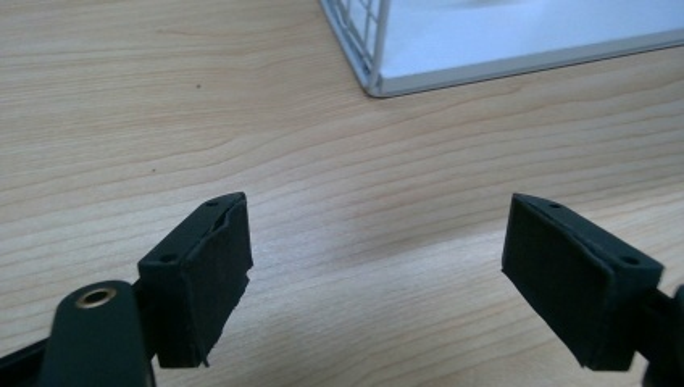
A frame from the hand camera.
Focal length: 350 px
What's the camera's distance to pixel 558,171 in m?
Roughly 0.165 metres.
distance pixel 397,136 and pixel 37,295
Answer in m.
Roughly 0.158 metres.
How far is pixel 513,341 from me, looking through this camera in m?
Roughly 0.123 metres.
